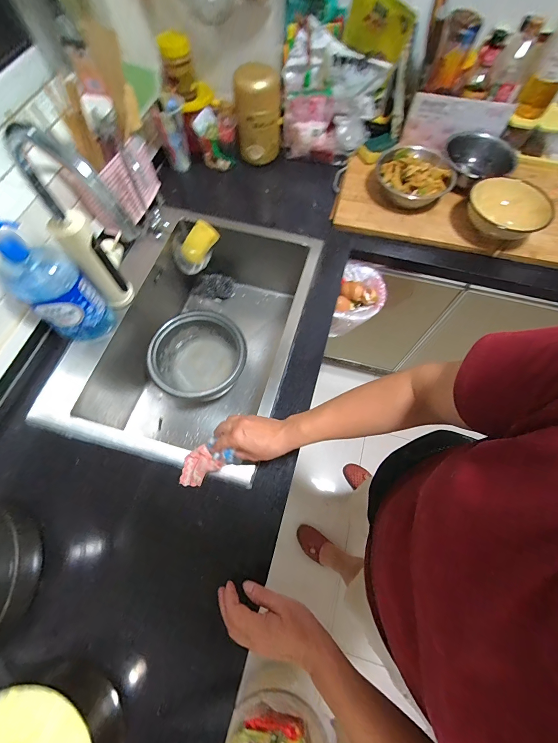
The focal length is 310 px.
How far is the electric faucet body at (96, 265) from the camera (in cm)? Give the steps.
Opposite edges: (52, 218), (123, 309)
Real span ≈ 22.4 cm
Apparent span = √((123 − 52)² + (309 − 218)²) = 115 px
Distance = focal length × real span / apparent span = 310 × 22.4 / 115 = 60.4 cm
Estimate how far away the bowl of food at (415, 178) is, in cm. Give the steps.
Opposite edges: (376, 178), (456, 178)
Real span ≈ 20.0 cm
Apparent span = 456 − 376 = 80 px
Distance = focal length × real span / apparent span = 310 × 20.0 / 80 = 77.5 cm
